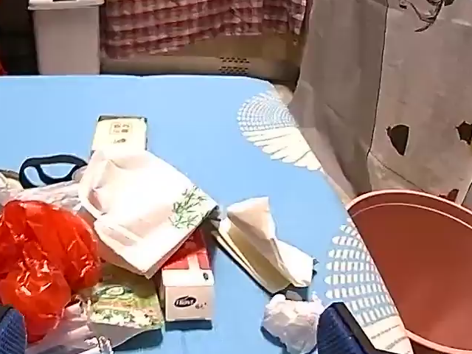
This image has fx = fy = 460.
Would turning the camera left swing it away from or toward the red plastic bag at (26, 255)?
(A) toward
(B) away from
(A)
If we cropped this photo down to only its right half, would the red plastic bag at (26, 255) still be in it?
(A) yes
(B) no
(B)
